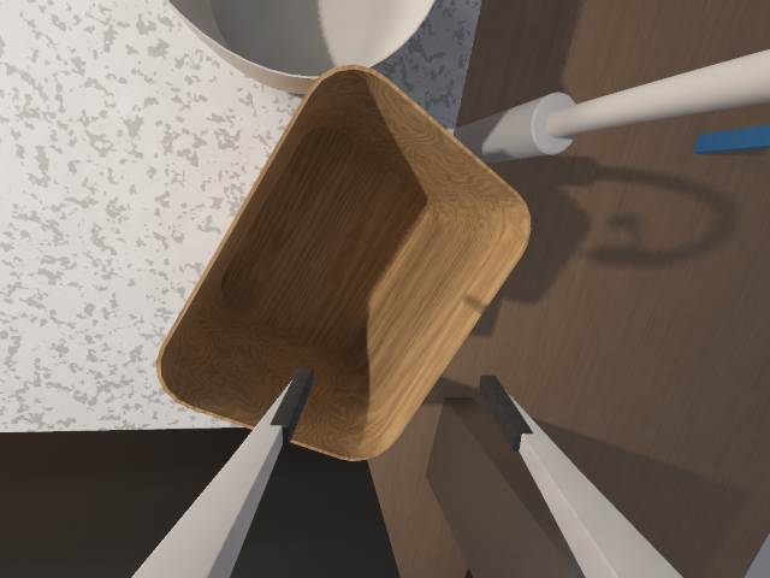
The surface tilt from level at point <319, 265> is 0 degrees.
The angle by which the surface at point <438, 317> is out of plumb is 0 degrees.
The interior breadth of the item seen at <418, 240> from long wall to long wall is 22.1 cm.
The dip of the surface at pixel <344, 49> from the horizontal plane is 0 degrees.
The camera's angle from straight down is 22 degrees.
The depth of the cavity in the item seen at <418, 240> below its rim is 24.0 cm.
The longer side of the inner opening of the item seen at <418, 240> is 29.3 cm.
